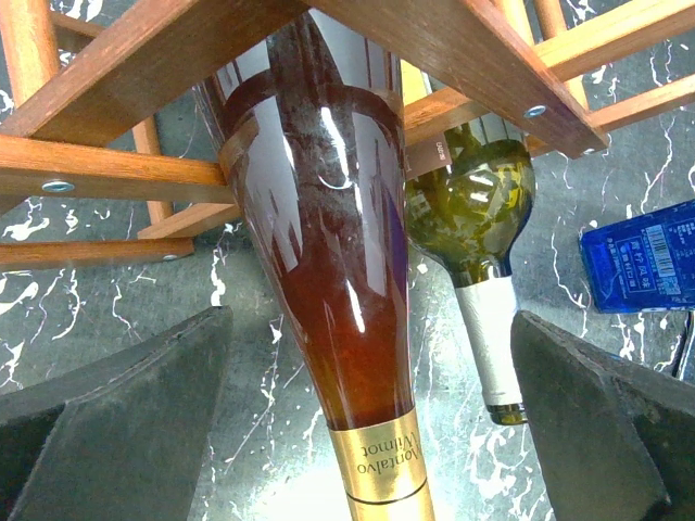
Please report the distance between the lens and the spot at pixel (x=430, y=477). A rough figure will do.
29 cm
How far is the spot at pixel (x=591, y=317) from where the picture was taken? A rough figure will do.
32 cm
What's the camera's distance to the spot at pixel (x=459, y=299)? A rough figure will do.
23 cm
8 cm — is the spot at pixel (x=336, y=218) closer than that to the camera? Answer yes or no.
no
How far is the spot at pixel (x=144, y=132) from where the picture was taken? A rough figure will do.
28 cm
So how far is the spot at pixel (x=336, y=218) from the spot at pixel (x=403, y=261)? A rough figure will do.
3 cm
